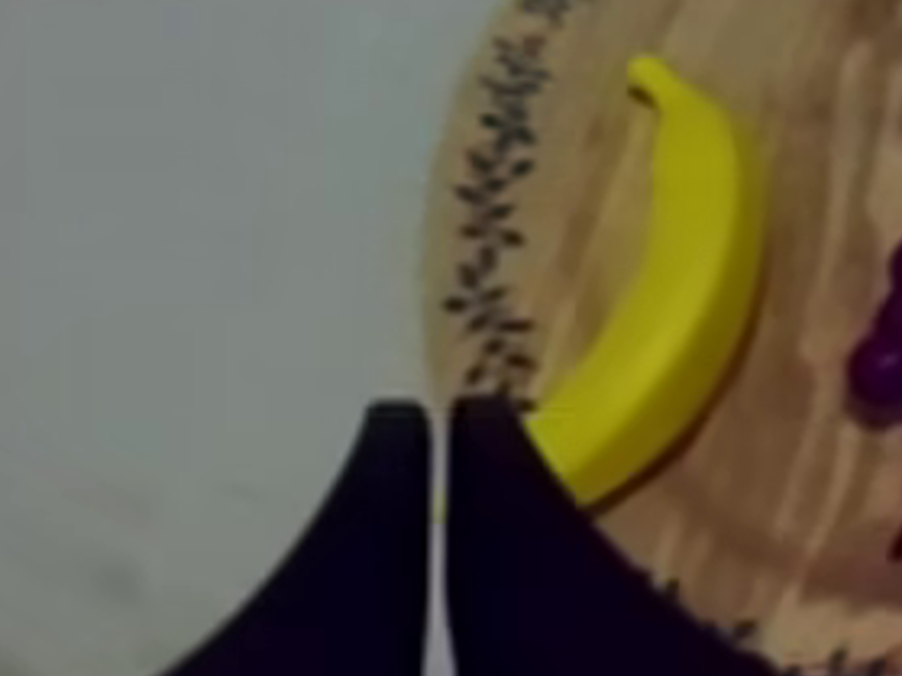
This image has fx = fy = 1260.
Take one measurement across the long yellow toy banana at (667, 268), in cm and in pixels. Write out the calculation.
Real size: about 12.3 cm
Edge pixels: (603, 495), (715, 103)
Size in pixels = sqrt((715 - 603)^2 + (495 - 103)^2) = 408 px
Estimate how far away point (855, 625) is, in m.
0.326
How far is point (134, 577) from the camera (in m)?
0.458
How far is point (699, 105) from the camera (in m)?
0.380
